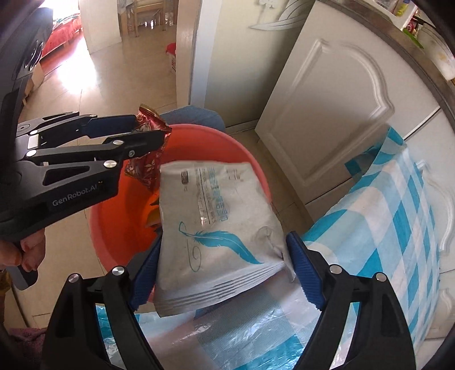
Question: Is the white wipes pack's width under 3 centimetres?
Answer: no

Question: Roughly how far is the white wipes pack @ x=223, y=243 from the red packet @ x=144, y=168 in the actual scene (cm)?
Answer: about 10.6 centimetres

